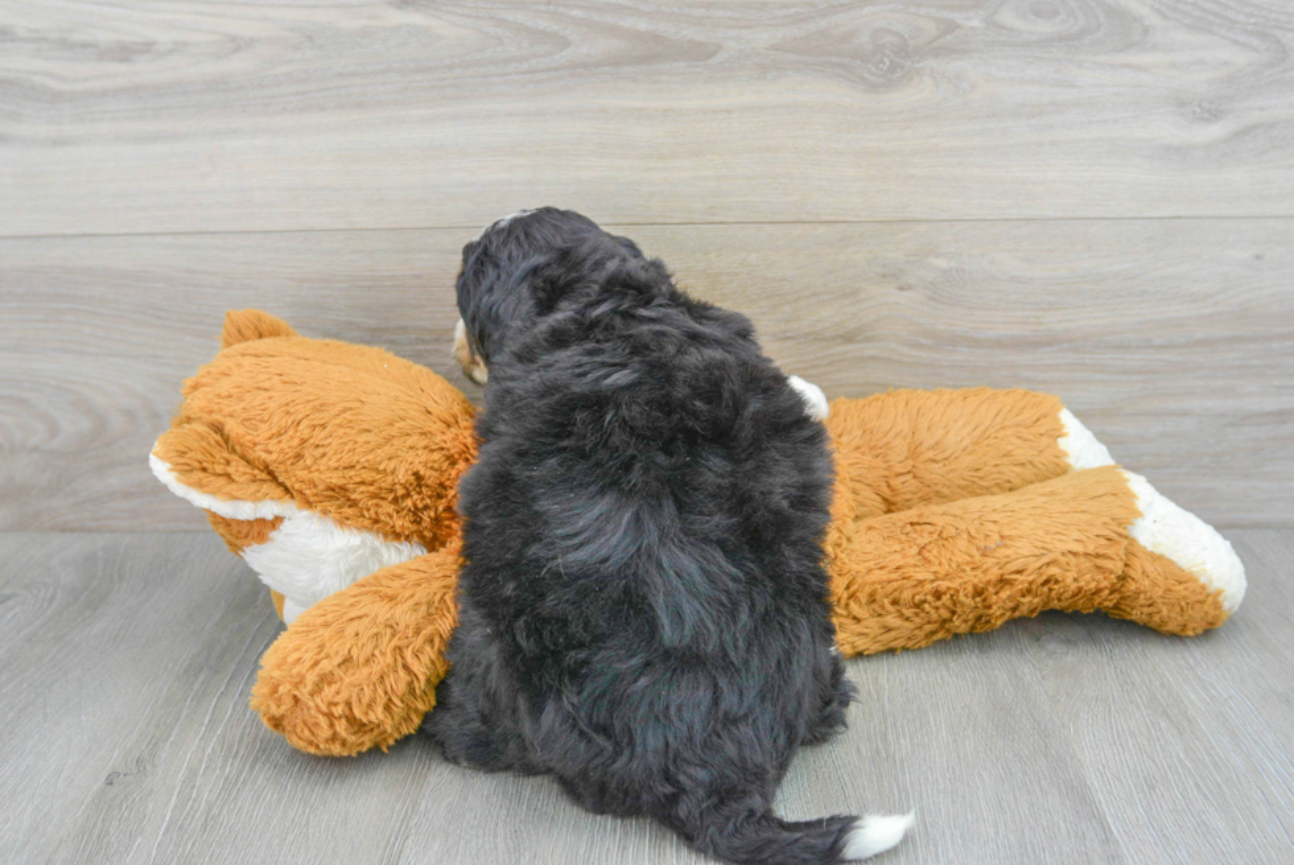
the spot at column 103, row 415 vs the plush fox toy nearer:
the plush fox toy
estimated depth of the spot at column 313, row 551:
737 mm
depth at the spot at column 1158, row 616:
777 mm
